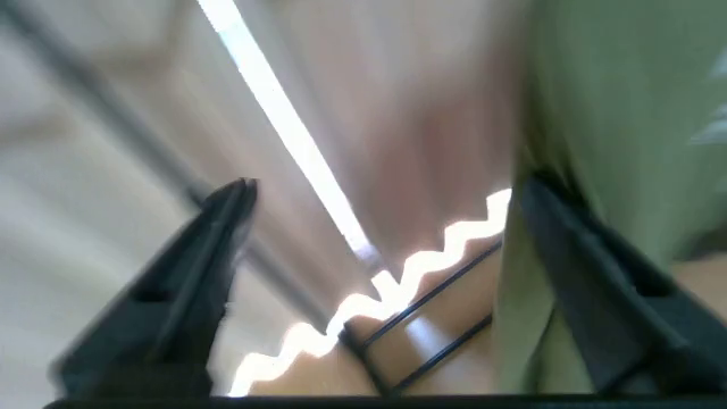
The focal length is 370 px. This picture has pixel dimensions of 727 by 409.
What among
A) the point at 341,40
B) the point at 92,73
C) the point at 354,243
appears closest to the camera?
the point at 92,73

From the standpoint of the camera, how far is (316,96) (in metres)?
0.649

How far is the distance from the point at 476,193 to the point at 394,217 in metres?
0.275

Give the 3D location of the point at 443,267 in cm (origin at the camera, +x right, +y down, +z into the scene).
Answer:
(28.1, 21.4, 122.1)

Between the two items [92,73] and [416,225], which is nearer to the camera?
[92,73]

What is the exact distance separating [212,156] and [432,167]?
0.507m

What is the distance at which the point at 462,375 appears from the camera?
3.314 feet

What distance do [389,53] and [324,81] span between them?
130 millimetres

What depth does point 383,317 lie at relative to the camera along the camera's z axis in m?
1.167

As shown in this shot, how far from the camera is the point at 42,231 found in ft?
1.810

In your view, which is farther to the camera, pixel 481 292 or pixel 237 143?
pixel 481 292

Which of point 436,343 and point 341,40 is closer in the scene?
point 341,40

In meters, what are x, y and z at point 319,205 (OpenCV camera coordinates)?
(-0.086, 0.004, 0.812)

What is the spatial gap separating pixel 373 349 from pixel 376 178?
22.49 inches

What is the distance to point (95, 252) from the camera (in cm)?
62.0

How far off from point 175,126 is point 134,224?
199 mm

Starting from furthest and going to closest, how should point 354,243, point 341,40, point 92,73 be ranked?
point 354,243
point 341,40
point 92,73

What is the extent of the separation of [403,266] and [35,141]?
2.979 ft

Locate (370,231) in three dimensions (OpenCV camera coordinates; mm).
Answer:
(30, 72, 948)

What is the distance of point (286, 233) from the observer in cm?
83.0

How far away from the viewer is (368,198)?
87.0cm

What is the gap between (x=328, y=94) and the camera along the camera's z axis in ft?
2.167

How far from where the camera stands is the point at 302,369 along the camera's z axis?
3.692 ft
